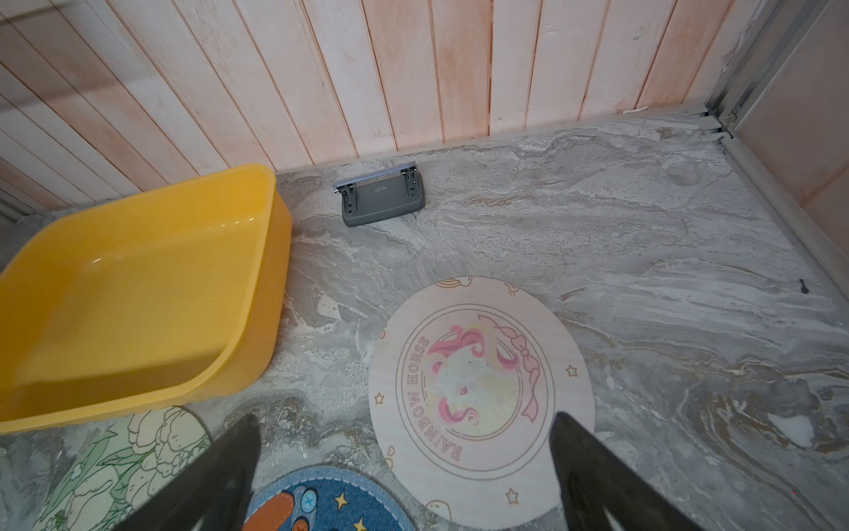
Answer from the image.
Seen from my wrist camera, is the green flower coaster near 128,463 above or below my line, and how far? Use centimetres.
19.8 cm down
How would you describe where the dark blue coaster near 322,501 is, relative to the fingers, on all three gripper axes? Use centimetres.
6.9 cm to the left, 16.9 cm down, 6.6 cm forward
Is the Rainbow Horse coaster near 483,391 found on the right side of the jaws from the camera's view?
yes
Relative to my fingertips, how far to the side is the green flower coaster near 128,463? Use centimetres.
26.8 cm to the left
Is the grey hole punch near 382,199 leftward or rightward of the gripper?
left
